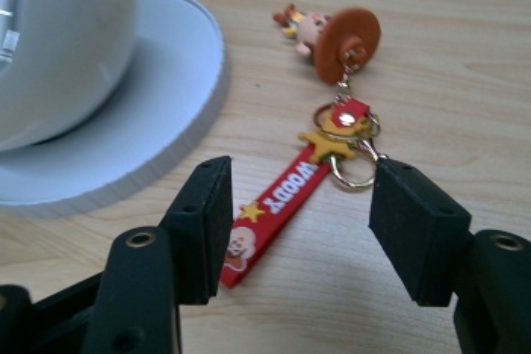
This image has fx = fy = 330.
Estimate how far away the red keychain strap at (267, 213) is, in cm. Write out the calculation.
True size: about 1.6 cm
Opposite edges: (253, 202), (283, 226)
Apparent size = sqrt((283 - 253)^2 + (226 - 202)^2) = 38 px
Depth = focal length * true size / apparent size = 330 * 1.6 / 38 = 13.9 cm
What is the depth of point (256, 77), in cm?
19.2
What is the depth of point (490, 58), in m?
0.183
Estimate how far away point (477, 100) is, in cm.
17.0
